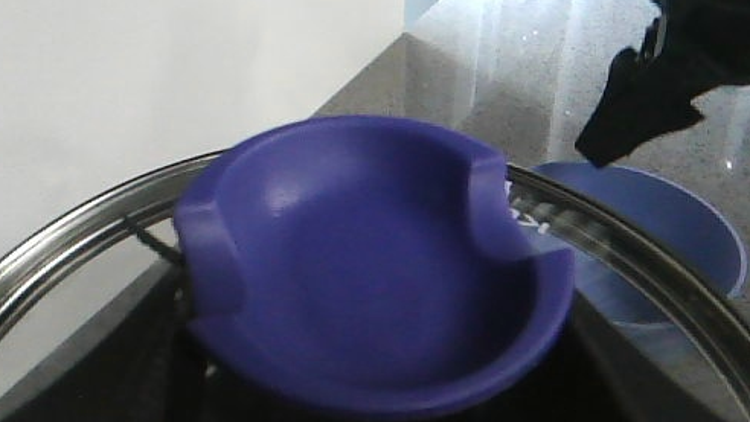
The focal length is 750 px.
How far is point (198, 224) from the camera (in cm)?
10.5
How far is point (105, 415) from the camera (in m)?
0.07
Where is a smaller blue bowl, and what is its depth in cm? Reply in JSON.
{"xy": [371, 285], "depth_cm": 10.9}
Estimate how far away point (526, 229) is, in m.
0.19
